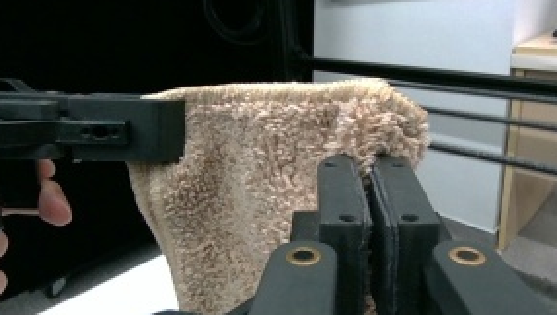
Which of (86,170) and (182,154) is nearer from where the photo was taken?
(182,154)

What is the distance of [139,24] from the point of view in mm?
1367

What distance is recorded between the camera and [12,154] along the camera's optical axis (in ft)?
0.50

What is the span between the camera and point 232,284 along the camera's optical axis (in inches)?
6.50

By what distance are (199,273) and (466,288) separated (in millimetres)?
128

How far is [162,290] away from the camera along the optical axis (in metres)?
0.53

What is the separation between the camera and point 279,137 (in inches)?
5.17

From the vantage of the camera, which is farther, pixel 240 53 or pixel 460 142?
pixel 240 53

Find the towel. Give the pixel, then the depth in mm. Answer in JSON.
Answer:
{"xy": [273, 191], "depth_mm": 136}

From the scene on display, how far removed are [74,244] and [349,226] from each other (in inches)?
67.18

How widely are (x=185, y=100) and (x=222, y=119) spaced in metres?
0.02

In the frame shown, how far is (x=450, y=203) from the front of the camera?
1.53 metres

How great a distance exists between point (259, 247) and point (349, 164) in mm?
59

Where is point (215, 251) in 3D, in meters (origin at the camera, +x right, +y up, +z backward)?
(-0.024, -0.036, -0.166)

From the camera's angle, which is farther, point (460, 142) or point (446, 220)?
point (446, 220)

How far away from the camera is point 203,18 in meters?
1.50

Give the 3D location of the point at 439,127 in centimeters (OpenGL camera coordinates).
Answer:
(57.9, 10.9, -147.2)

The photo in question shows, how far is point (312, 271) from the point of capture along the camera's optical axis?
0.06 meters
